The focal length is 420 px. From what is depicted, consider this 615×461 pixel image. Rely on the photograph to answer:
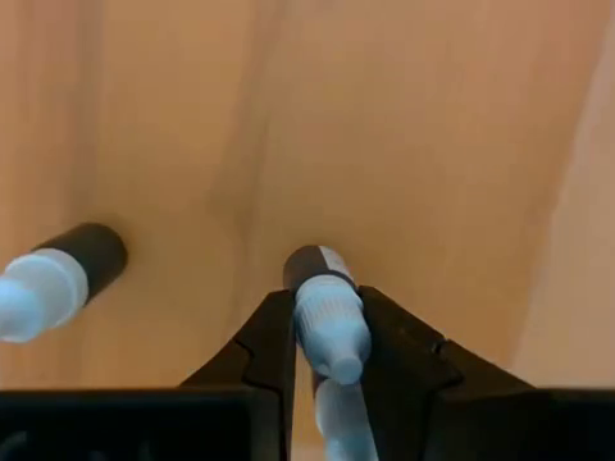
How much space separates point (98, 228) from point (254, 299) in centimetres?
4.8

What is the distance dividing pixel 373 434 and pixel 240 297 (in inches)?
2.05

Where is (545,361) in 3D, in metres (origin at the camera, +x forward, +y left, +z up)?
(0.127, -0.071, -0.040)

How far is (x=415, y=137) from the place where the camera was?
4.33 inches

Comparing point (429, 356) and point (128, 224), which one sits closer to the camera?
point (429, 356)

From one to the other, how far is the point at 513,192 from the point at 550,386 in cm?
6.1

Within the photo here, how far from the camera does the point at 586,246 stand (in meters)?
0.119

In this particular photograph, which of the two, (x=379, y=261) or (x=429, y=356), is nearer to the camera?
(x=429, y=356)

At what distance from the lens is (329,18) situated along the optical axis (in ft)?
0.336

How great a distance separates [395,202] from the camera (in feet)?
0.374

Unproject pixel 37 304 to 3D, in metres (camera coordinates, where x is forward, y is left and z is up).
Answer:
(0.082, 0.056, -0.015)

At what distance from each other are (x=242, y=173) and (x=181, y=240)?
2.6cm

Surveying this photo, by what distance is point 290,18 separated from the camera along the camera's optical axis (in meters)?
0.102

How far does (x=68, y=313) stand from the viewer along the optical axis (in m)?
0.091

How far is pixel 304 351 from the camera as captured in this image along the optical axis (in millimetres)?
84

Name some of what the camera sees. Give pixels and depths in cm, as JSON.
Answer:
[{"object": "tray floor", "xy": [423, 153], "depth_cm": 11.1}, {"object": "dark-bodied bottle", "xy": [311, 266], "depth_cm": 10.0}]

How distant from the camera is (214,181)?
0.363ft

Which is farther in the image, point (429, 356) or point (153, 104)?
point (153, 104)
